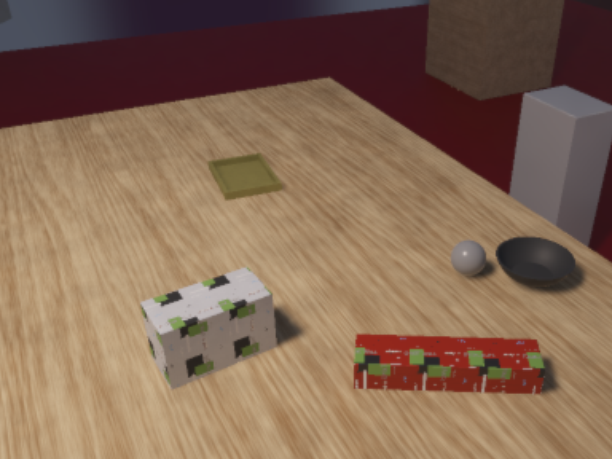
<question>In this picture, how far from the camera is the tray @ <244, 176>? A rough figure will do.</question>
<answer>Somewhere near 113 centimeters.</answer>
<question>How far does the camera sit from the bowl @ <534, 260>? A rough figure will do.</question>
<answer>88 centimeters, roughly.</answer>
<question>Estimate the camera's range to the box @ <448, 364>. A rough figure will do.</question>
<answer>About 67 centimeters.</answer>
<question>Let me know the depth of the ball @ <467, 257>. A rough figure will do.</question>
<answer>The depth is 84 centimeters.</answer>
